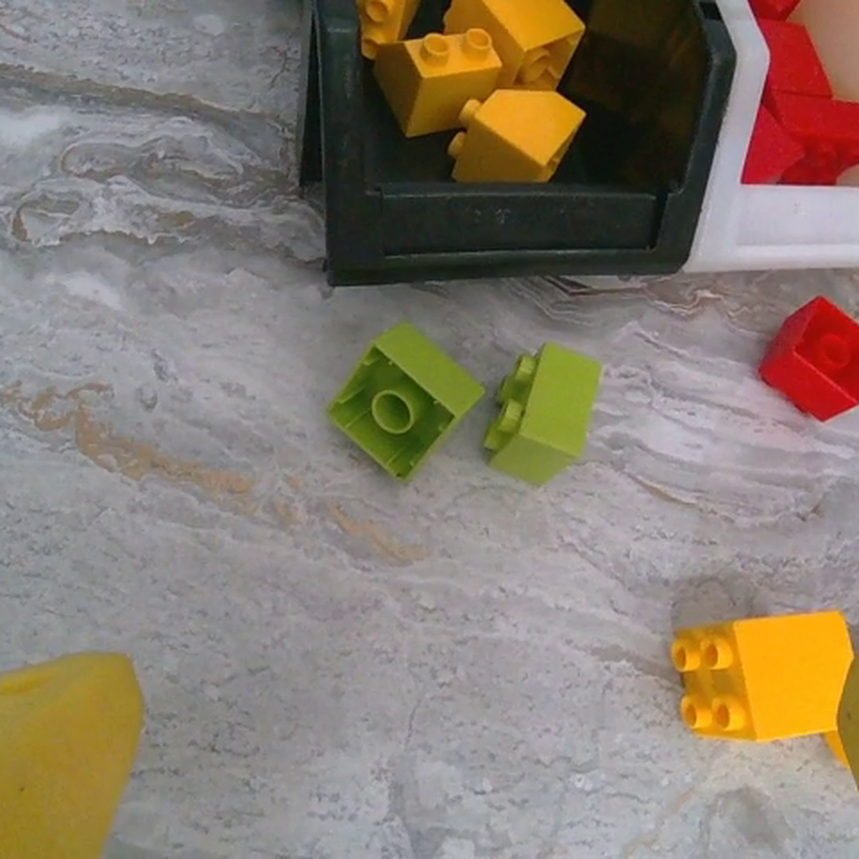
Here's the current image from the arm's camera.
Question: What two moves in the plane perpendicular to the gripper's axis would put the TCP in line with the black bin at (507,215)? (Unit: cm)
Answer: Approximately 0.5 centimetres to the right and 3.9 centimetres up.

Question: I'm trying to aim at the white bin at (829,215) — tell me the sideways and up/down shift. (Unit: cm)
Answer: Go 12.1 centimetres to the right and 3.4 centimetres up.

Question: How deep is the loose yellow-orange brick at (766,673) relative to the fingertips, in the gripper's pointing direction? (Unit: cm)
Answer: Around 7.6 centimetres forward.

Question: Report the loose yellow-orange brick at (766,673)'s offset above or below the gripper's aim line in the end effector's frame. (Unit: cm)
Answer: In the gripper's frame, the vertical correction needed to align with the loose yellow-orange brick at (766,673) is 7.1 centimetres down.

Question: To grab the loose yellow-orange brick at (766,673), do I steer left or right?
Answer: The answer is right.

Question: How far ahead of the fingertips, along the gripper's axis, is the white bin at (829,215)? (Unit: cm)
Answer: I'd say 19.0 centimetres.

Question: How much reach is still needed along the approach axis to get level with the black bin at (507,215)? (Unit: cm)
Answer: Roughly 14.8 centimetres ahead of the tips.

